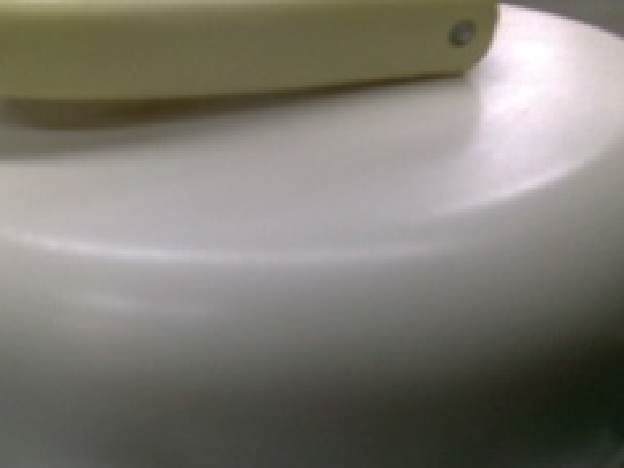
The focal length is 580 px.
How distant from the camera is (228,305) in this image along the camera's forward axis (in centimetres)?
4.2

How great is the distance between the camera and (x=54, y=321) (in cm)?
4.2

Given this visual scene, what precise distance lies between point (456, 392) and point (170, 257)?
0.080ft

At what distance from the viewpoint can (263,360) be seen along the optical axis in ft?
0.14

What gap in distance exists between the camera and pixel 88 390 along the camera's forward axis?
42mm

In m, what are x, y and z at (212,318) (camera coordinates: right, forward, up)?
(-0.007, 0.042, -0.006)

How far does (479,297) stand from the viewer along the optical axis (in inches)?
1.79

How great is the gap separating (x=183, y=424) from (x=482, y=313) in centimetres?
2.4

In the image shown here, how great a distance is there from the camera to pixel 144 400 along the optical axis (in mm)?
42

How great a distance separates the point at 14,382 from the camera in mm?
44

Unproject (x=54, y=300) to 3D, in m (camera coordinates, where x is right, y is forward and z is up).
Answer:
(-0.020, 0.042, -0.005)

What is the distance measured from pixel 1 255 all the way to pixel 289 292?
0.02m

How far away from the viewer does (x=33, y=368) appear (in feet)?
0.14

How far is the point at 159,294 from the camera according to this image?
0.138 feet

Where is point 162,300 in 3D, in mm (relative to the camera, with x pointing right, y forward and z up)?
(-11, 42, -5)
